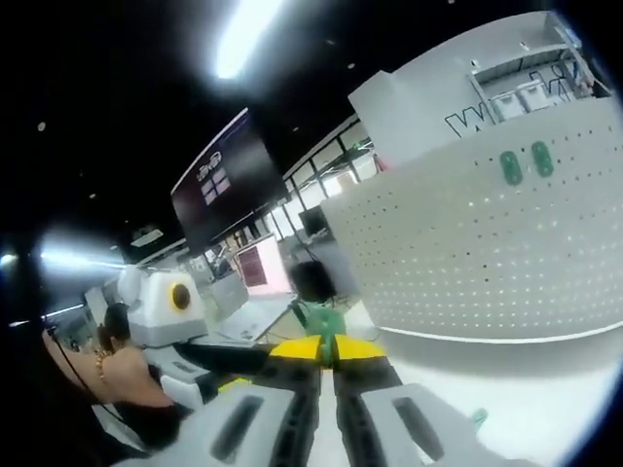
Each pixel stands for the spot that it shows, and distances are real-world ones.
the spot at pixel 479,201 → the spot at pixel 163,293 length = 14.7 inches
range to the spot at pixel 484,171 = 7.9 inches
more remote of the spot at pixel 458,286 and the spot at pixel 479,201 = the spot at pixel 458,286
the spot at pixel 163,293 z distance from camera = 5.0 inches
